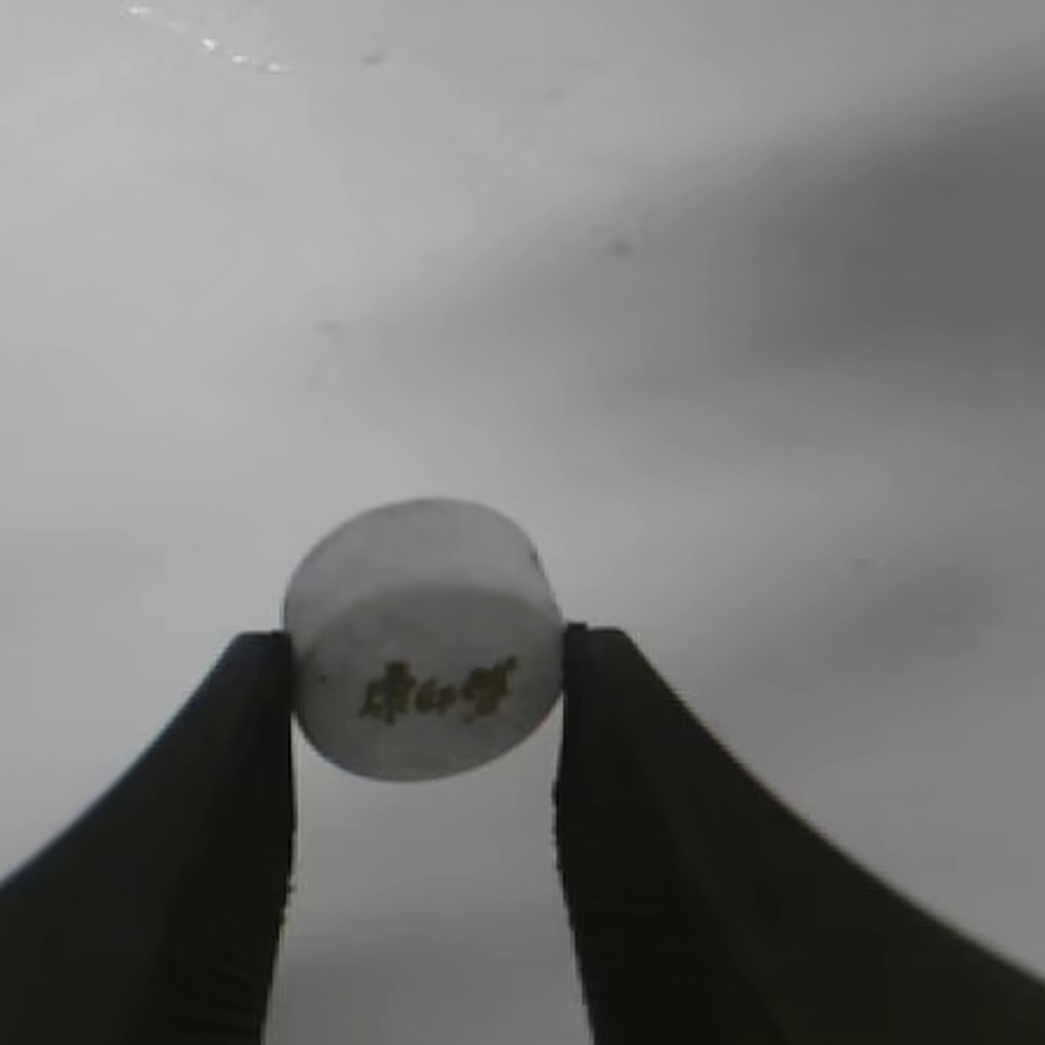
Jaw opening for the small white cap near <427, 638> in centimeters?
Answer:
Approximately 2.6 cm
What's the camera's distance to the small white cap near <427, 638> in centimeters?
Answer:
Approximately 10.7 cm
